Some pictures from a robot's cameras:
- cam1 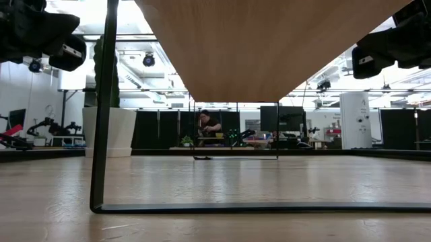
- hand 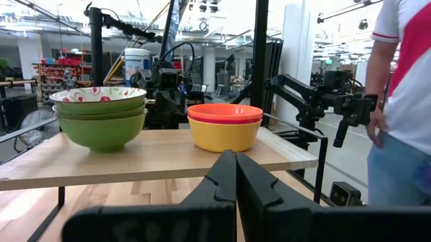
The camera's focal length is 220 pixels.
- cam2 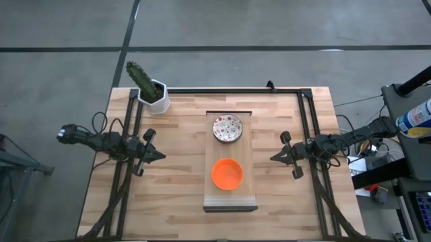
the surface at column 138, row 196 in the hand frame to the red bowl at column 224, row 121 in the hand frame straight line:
27.7 cm.
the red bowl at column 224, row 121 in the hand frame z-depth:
30.9 cm.
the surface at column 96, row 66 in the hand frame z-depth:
100.0 cm.
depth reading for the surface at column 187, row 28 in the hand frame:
394.1 cm.
